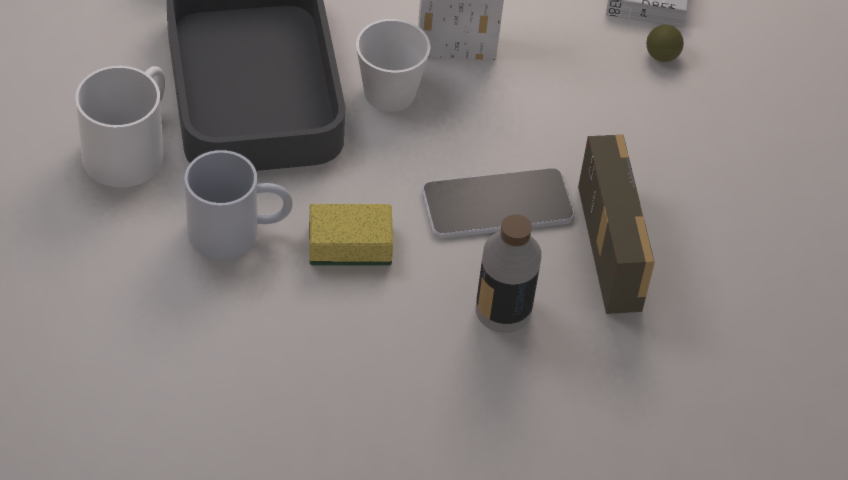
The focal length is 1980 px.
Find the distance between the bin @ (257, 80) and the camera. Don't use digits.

seven feet

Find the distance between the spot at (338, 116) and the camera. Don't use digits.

seven feet

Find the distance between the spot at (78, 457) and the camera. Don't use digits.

six feet

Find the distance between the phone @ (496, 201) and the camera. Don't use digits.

seven feet

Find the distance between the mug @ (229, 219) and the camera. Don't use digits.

seven feet

